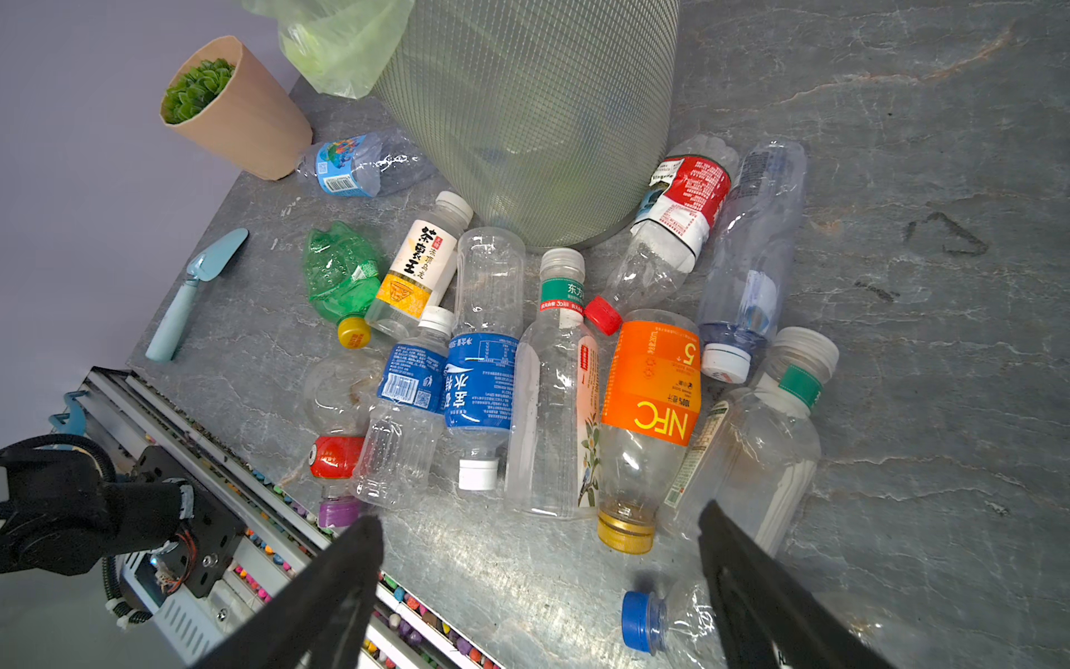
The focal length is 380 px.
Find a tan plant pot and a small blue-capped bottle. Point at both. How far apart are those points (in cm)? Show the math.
Tan plant pot: pixel (248, 121), depth ≈ 47.9 cm
Small blue-capped bottle: pixel (640, 619), depth ≈ 24.2 cm
Difference in the image plane ≈ 60.5 cm
Depth difference = 47.9 - 24.2 = 23.7 cm
Total distance = √(difference in the image plane² + depth difference²) = √(60.5² + 23.7²) = 65.0 cm
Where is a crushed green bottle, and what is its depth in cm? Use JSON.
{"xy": [339, 272], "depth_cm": 42.6}
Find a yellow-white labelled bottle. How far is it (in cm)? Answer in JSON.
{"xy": [419, 263], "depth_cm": 36.6}
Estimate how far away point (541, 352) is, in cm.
29.4
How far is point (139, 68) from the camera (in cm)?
50.7
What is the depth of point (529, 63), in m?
0.20
